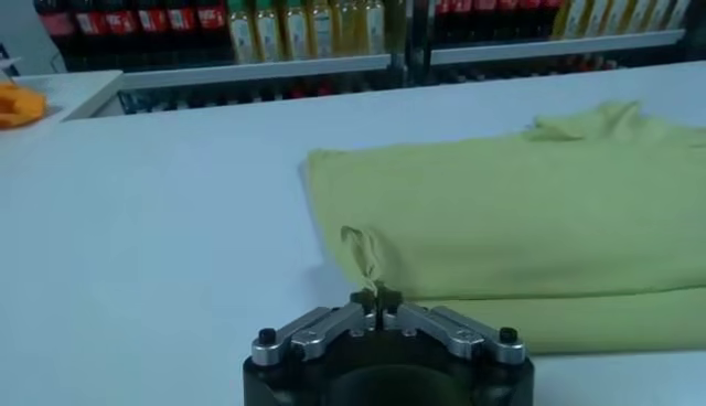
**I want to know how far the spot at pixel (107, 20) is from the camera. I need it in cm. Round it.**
About 88cm from the camera.

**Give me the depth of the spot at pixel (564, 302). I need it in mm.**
Roughly 248mm.

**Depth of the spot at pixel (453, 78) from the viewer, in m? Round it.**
The camera is 1.27m from the spot at pixel (453, 78).

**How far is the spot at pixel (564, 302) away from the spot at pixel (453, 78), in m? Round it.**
Around 1.17m, point to point.

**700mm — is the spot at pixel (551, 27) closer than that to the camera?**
no

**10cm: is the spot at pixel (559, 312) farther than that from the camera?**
yes

